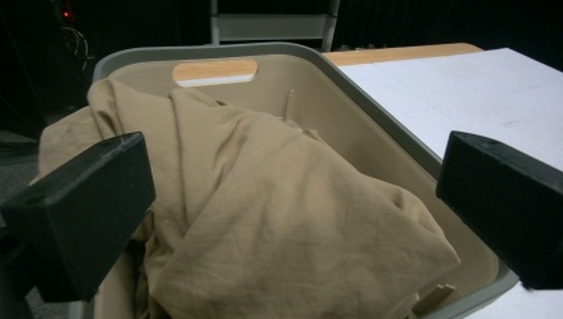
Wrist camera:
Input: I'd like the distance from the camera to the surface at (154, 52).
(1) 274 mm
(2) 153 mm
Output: 1
